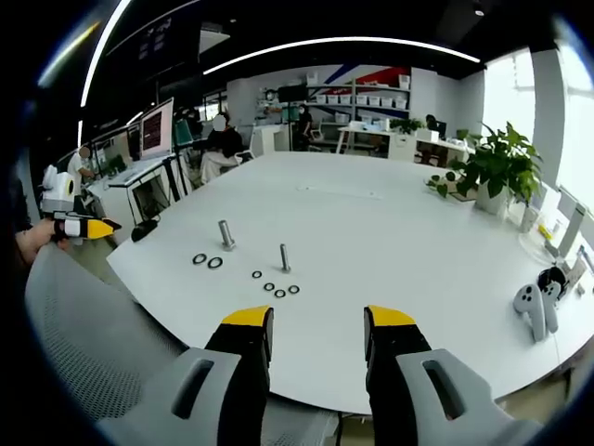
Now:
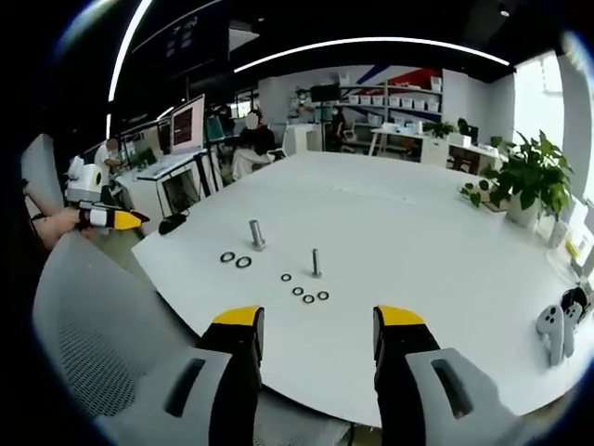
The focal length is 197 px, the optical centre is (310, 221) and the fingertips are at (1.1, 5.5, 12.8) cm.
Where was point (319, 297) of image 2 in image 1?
[290, 291]
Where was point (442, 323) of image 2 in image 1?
[421, 312]
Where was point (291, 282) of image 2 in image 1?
[262, 279]
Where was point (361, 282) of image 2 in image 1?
[331, 274]
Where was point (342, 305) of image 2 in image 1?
[315, 298]
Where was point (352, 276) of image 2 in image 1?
[322, 269]
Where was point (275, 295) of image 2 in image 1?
[247, 293]
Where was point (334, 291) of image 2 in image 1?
[304, 285]
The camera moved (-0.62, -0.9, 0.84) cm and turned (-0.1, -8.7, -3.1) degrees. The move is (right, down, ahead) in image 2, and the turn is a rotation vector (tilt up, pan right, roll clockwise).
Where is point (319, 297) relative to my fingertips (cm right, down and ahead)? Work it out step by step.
Match in image 1: (290, 291)
Lens distortion: small
With the camera's turn undone = (290, 291) rotated by (0.1, 8.7, 3.1) degrees = (316, 290)
Parallax in y = 290 - 297 = -7 px, too small to triangulate
Depth ≈ 31.2 cm
Right of the camera ≈ 1.5 cm
Down from the camera ≈ 12.8 cm
Offset = (right, down, depth) - fingertips = (1.5, 12.8, 31.2) - (1.1, 5.5, 12.8) = (0.4, 7.3, 18.4) cm
Is that point where the fingertips would close? no
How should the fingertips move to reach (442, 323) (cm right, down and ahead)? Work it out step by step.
Match in image 1: (421, 312)
Lens distortion: too large to triangulate
Depth ≈ 23.1 cm
Right of the camera ≈ 21.1 cm
Down from the camera ≈ 16.5 cm
Offset = (right, down, depth) - fingertips = (21.1, 16.5, 23.1) - (1.1, 5.5, 12.8) = (20.0, 11.0, 10.3) cm
Is that point where the fingertips would close? no
